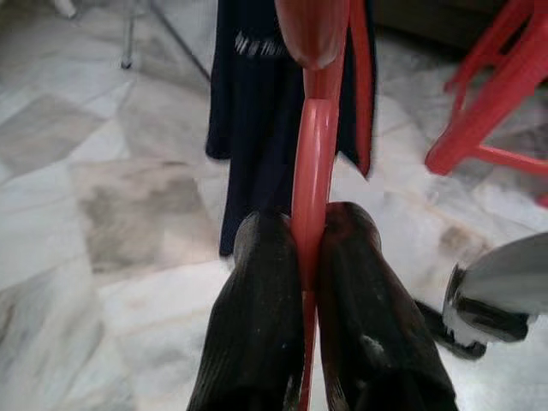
Compute the depth of pixel (116, 300) in camera coordinates. Answer in centimetres. Return JSON.
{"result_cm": 79.3}
Tell me the distance from the viewpoint to pixel (38, 206). Answer in centimetres. Return JSON.
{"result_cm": 90.0}
Distance, pixel (432, 138) to pixel (83, 298)? Answer in centimetres. Return JSON.
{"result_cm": 98.9}
Pick the farther one: pixel (155, 355) or pixel (432, 138). Return JSON.
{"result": "pixel (432, 138)"}
Say which is nearer to the lens: pixel (299, 33) or pixel (83, 298). Return JSON.
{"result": "pixel (299, 33)"}
Is the camera more than 110 centimetres away from pixel (99, 318)? Return JSON.
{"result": false}
